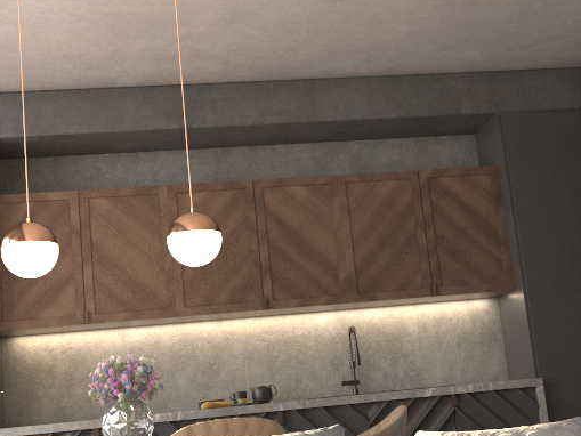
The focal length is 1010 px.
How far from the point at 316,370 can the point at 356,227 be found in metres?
1.00

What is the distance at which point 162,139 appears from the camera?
6.73 metres

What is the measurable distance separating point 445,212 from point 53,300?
104 inches

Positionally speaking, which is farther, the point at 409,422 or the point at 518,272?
the point at 518,272

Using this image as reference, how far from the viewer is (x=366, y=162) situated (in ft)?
23.5

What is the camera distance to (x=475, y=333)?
276 inches

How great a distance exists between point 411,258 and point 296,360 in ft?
3.39

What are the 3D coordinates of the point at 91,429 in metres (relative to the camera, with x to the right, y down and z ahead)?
(-1.18, 1.26, 5.96)

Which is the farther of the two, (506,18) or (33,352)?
(33,352)

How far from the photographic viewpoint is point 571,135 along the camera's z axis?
6888 mm

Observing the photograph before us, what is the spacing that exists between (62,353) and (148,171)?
1.36 meters

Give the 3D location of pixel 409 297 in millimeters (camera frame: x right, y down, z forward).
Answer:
(782, 523, 6637)

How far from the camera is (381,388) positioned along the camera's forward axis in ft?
22.4

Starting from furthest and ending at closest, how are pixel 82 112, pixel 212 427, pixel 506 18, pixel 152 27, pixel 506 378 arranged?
1. pixel 506 378
2. pixel 82 112
3. pixel 506 18
4. pixel 152 27
5. pixel 212 427

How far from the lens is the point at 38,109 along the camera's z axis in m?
6.42

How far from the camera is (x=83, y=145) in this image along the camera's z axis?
668 cm

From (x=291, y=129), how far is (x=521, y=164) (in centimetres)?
156

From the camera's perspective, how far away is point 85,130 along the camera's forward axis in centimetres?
643

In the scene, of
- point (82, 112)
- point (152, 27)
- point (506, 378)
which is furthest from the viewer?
point (506, 378)

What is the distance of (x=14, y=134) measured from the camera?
6.37m

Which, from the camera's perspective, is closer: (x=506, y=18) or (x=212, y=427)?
(x=212, y=427)

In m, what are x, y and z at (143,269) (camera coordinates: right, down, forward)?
(-0.94, 0.33, 6.44)

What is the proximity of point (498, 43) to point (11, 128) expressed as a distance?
3.13 m
